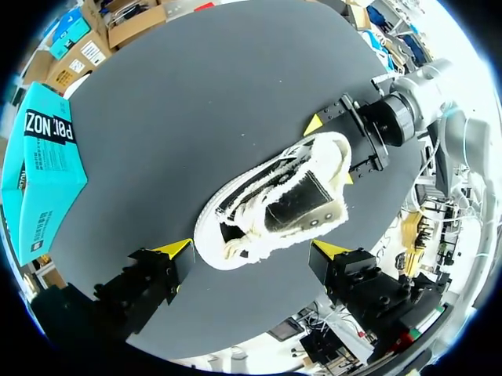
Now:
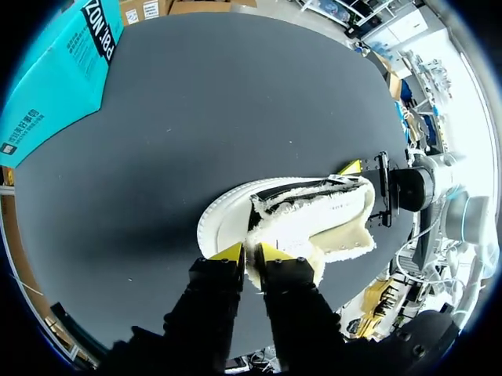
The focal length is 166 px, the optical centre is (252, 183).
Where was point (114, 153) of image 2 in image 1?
[114, 207]
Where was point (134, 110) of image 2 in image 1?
[111, 169]
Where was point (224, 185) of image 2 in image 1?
[198, 197]
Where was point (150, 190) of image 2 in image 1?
[150, 223]
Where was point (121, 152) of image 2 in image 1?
[118, 205]
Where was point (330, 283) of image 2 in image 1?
[335, 246]
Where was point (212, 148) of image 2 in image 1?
[177, 172]
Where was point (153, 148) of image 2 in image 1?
[137, 192]
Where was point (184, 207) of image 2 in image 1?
[177, 226]
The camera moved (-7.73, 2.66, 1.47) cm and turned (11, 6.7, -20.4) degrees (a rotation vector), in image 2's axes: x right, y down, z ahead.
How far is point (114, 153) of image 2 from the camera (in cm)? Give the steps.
Match in image 1: (114, 207)
Lens distortion: too large to triangulate
Estimated depth ≈ 15.2 cm
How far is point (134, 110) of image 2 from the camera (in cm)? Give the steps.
Match in image 1: (111, 169)
Lens distortion: too large to triangulate
Estimated depth ≈ 16.1 cm
